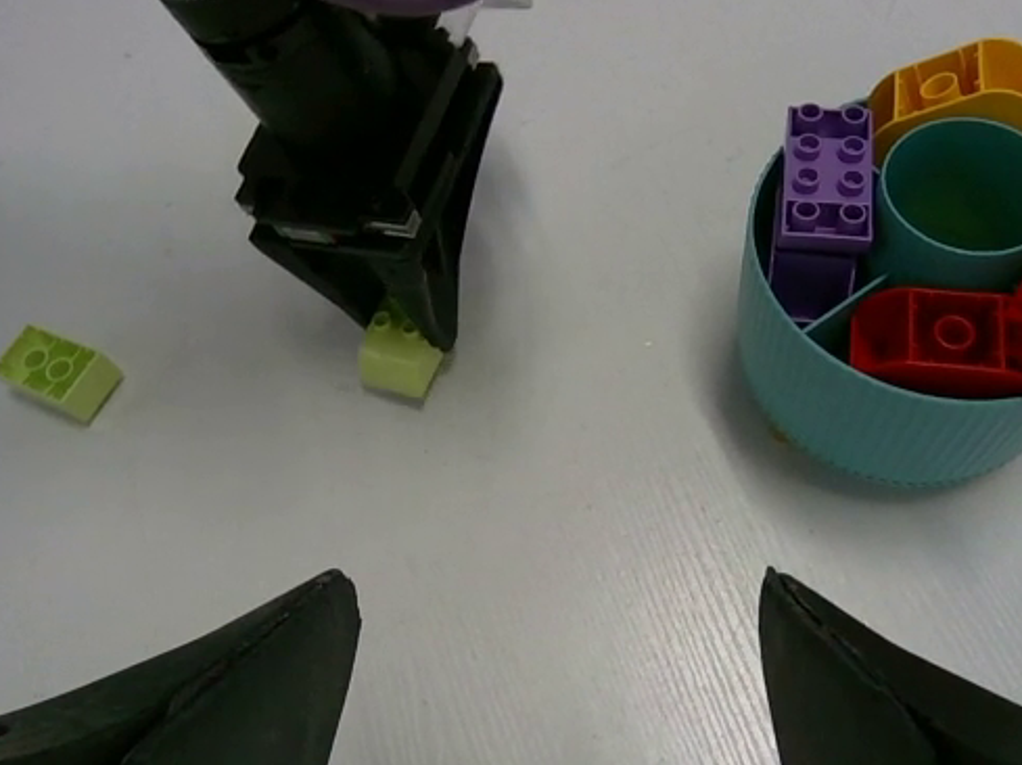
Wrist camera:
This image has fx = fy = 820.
Prompt: Which side of the purple lego at pixel (826, 207) needs a block so the lime green lego at pixel (51, 368) can't slide sideways into it, right or left, from the camera's view?
Response: Left.

Prompt: Which piece, right or left, would the purple lego at pixel (826, 207) land in if the picture were sliced top to bottom at a point between the purple lego at pixel (826, 207) and the lime green lego at pixel (51, 368)?
Response: Right.

Prompt: If the robot must leave behind whichever item appears nearer the top of the photo, which of the lime green lego at pixel (51, 368) or the purple lego at pixel (826, 207) does it take?
Response: The lime green lego.

